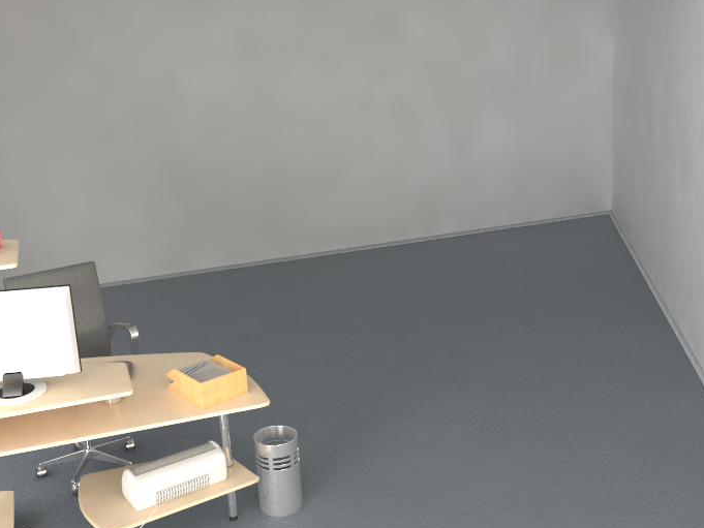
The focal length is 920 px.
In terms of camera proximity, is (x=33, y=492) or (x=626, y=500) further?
(x=33, y=492)

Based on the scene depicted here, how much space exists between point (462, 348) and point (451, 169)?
121 inches

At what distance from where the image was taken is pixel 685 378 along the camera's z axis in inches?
222

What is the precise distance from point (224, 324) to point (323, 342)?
893mm

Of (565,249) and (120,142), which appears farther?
(565,249)

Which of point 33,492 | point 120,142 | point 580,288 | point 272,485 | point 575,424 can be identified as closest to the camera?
point 272,485

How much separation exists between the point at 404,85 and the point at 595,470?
481 centimetres

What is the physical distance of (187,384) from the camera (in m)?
3.89

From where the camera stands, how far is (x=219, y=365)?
4085mm

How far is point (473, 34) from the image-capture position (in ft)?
28.4

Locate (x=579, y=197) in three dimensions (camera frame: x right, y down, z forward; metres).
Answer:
(2.33, -0.68, 9.48)

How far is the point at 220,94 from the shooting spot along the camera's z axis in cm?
801

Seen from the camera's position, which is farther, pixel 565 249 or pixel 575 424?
pixel 565 249

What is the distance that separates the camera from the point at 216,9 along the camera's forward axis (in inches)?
308

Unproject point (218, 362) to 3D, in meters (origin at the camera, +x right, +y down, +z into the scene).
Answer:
(-0.60, 0.44, 4.09)

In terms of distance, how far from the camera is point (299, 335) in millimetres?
6672

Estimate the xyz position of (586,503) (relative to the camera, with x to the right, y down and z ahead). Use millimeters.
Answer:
(1087, 1112, 4360)

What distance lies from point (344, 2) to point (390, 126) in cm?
122

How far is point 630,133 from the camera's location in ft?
27.1

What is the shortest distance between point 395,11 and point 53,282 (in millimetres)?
4704

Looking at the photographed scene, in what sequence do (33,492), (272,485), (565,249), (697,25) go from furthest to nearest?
(565,249)
(697,25)
(33,492)
(272,485)

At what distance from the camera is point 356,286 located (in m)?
7.70

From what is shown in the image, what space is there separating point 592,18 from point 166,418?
6.84 m
